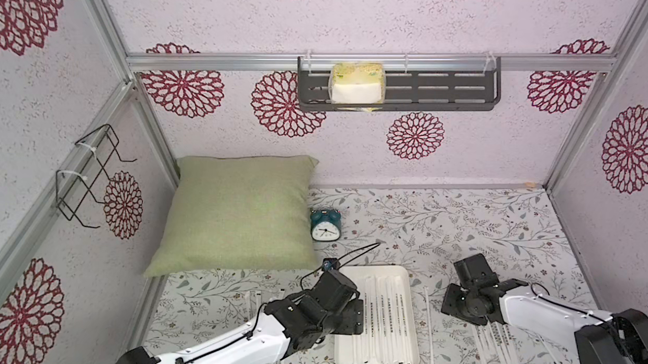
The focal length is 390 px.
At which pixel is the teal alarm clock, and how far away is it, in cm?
(326, 225), 106.9 cm
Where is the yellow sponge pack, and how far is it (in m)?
(354, 84), 0.921 m
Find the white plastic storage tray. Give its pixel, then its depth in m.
(388, 341), 0.914 m
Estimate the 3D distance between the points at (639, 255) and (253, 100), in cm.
103.4
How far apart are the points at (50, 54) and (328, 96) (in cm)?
54.4
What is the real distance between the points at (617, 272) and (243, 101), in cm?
107.6
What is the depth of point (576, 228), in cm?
118.2
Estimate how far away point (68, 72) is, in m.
0.778
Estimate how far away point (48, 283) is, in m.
0.730
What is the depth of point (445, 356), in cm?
89.6
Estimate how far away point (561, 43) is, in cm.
95.1
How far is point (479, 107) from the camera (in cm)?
95.3
